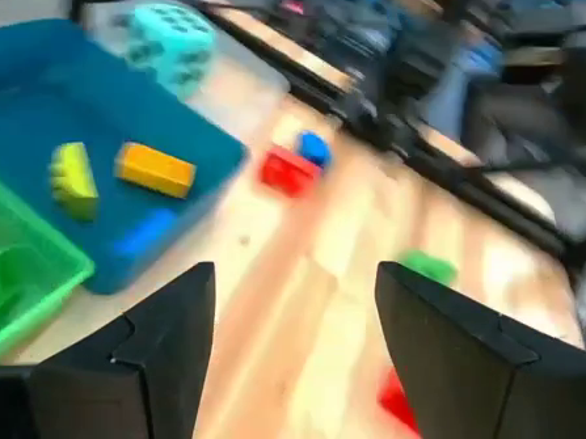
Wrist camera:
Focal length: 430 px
- Is the claim 'the yellow-green at (74,178) is not on the right side of the photo' correct?
= yes
- Looking through the wrist camera, on which side of the gripper would you not find the orange brick at (154,168): right or left?
= right
- To approach the orange brick at (154,168) from its side facing toward the gripper, should you come in from the right or left, in the camera's view?
= right
